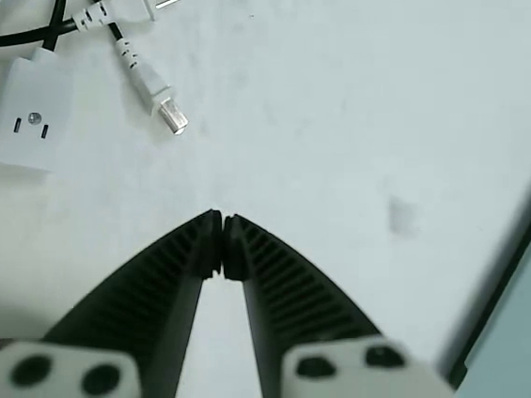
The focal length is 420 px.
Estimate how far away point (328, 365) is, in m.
0.074
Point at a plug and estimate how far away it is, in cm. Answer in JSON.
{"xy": [26, 123], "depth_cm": 18.8}
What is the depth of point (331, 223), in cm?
24.7
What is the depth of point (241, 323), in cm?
24.9
